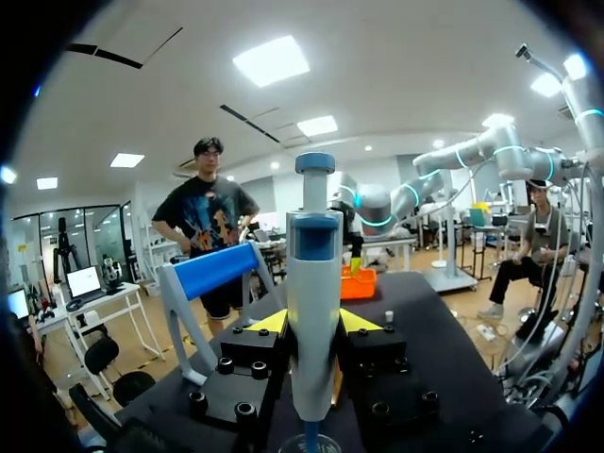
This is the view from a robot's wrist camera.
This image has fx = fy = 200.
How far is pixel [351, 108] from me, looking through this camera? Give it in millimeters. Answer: Approximately 2534 millimeters.
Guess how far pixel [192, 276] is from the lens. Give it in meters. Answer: Approximately 0.314 meters.
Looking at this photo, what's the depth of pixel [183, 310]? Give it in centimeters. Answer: Approximately 26.1 centimeters.
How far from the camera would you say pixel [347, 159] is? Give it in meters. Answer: Approximately 5.155 meters.
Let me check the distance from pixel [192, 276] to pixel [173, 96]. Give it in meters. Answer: Approximately 2.313 meters.
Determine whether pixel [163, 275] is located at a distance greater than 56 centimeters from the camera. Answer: No.
